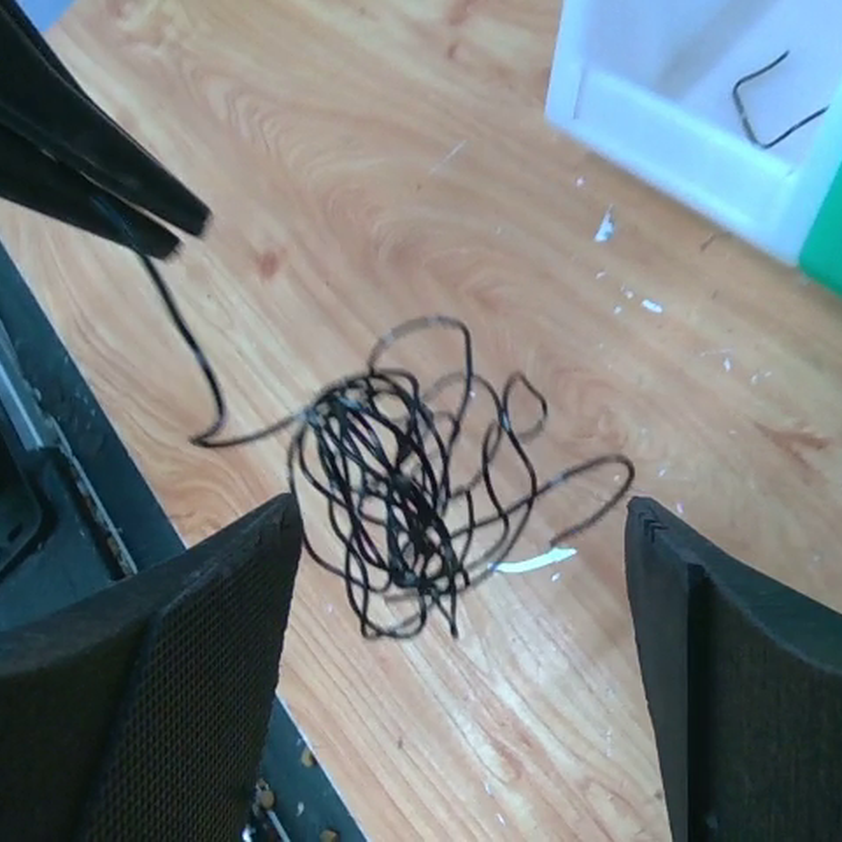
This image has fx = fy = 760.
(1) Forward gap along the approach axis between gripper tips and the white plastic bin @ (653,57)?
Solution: Roughly 231mm.
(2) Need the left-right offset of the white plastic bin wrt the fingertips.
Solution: 70mm right.
